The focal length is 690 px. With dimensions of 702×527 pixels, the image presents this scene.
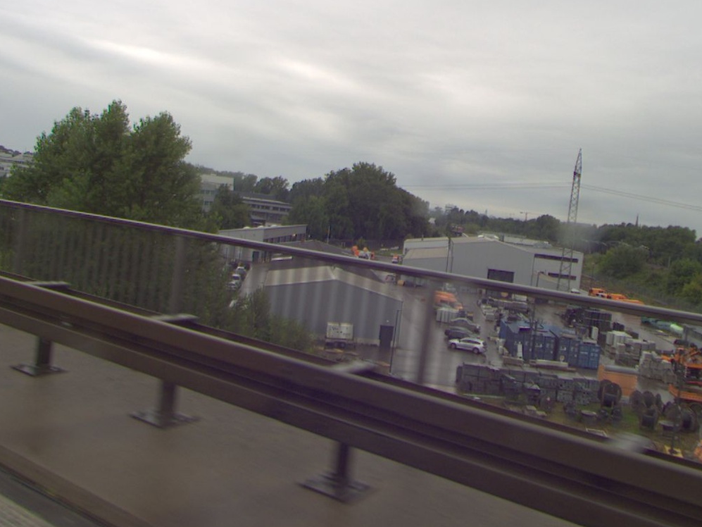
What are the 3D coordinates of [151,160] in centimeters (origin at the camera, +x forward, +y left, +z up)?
(3638, 1028, 515)

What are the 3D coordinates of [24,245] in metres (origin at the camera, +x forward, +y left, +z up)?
(6.93, 3.17, 0.17)

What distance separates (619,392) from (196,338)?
43299 millimetres

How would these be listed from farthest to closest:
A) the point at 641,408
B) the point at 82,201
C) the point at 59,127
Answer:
the point at 641,408, the point at 59,127, the point at 82,201

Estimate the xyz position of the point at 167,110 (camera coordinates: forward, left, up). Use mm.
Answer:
(39130, 10262, 8237)

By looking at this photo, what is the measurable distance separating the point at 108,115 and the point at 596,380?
158ft

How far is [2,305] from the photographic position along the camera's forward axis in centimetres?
480

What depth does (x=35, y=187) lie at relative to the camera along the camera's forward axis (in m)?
38.2

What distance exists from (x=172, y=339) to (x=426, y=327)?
37.4 metres

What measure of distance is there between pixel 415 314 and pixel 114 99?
3522 cm

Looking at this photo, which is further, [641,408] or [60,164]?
[641,408]

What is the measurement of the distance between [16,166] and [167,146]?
8.20 metres

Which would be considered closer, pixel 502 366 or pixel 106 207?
pixel 106 207

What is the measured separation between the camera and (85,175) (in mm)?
35034

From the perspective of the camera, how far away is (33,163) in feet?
126

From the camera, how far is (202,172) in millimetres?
36771

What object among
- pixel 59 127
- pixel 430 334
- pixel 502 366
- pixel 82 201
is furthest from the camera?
pixel 502 366

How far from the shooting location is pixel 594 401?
6344cm

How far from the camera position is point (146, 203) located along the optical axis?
38.6 m

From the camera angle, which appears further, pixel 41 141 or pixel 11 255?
pixel 41 141

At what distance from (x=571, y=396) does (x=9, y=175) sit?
47662 mm

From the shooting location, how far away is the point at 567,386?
61.9 meters

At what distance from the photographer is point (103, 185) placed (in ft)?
122
